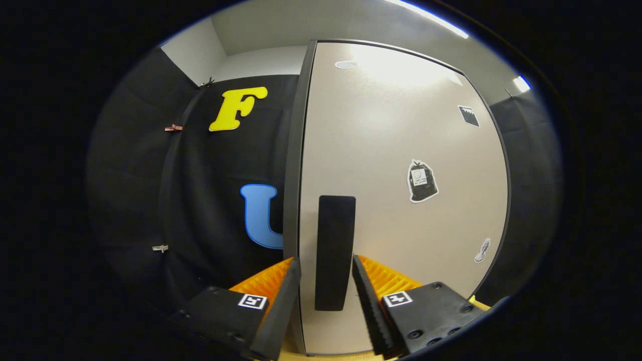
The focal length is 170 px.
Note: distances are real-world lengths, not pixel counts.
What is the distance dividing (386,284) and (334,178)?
11.4 cm

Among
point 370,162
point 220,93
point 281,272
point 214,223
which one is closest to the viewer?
point 281,272

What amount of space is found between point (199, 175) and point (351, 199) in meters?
0.748

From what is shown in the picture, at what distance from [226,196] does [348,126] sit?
2.020 ft

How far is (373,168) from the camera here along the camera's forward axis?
0.502 ft

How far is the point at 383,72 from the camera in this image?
0.170m

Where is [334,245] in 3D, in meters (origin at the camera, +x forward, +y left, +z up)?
(0.124, -0.010, -0.057)

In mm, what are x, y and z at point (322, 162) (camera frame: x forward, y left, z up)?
(158, 0, 24)

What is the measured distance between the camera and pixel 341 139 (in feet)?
0.526

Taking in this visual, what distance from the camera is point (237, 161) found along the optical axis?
61.3 cm

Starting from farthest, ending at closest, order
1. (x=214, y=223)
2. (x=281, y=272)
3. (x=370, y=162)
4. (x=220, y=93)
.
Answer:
(x=220, y=93) → (x=214, y=223) → (x=370, y=162) → (x=281, y=272)

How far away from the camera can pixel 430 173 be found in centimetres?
14.8

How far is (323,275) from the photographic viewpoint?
0.122m

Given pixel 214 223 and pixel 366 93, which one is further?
pixel 214 223

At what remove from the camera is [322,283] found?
120mm

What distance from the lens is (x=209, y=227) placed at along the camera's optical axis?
1.830 feet

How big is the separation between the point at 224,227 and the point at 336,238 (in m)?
0.633

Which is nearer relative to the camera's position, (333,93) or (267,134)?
(333,93)

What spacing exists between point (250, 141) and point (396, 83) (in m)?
0.627

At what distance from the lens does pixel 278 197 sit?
61.4 centimetres

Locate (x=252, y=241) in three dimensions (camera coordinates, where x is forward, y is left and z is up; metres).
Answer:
(0.579, 0.288, -0.268)

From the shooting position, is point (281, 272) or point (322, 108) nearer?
point (281, 272)

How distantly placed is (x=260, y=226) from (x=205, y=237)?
29.4 centimetres
